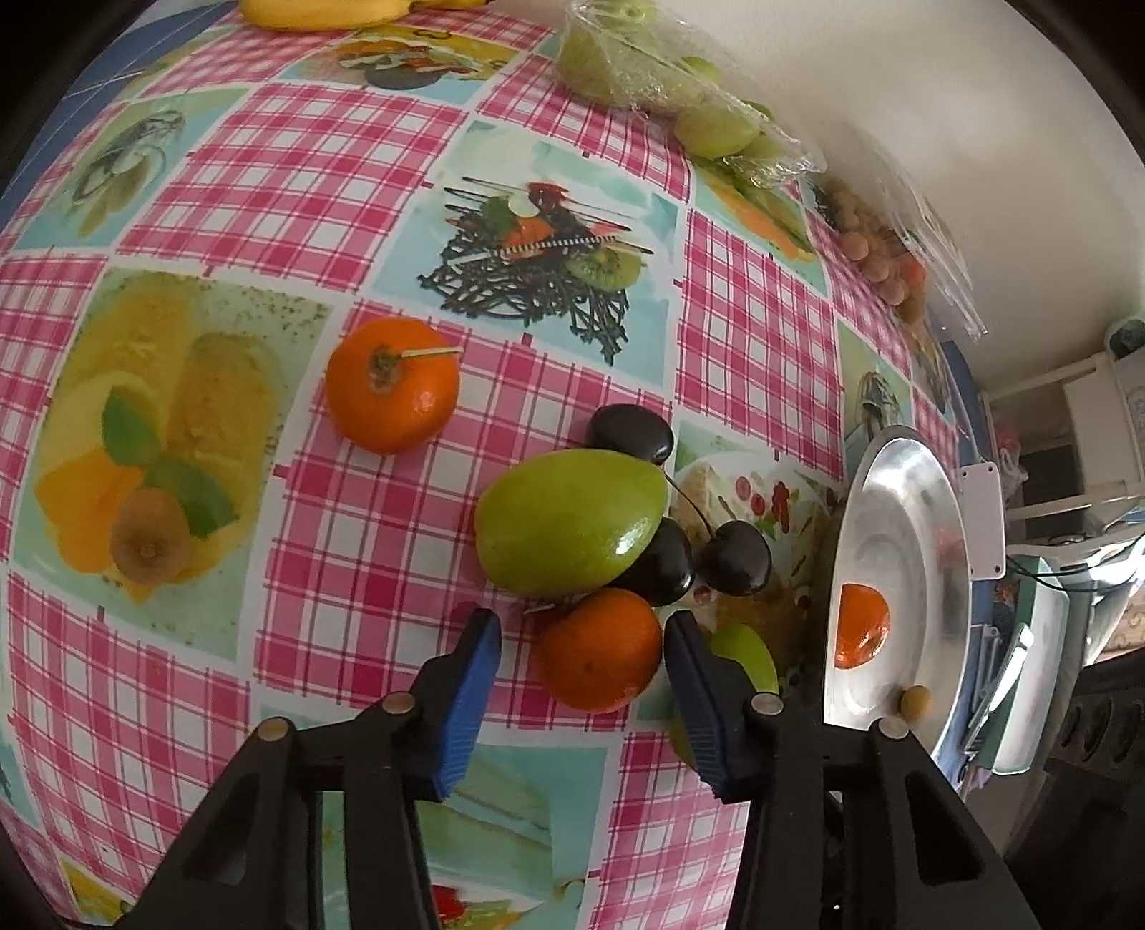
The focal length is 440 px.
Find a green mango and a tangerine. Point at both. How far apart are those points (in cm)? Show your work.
Green mango: at (562, 524), depth: about 10.4 cm
Tangerine: at (598, 657), depth: about 10.4 cm
Difference in the image plane: about 3.4 cm
Depth difference = 10.4 - 10.4 = 0.0 cm
Straight-line distance = sqrt(difference in the image plane^2 + depth difference^2) = sqrt(3.4^2 + 0.0^2) = 3.4 cm
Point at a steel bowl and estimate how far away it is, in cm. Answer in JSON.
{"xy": [896, 537], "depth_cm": 23.3}
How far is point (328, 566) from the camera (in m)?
0.107
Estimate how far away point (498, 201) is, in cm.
14.4
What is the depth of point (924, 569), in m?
0.249
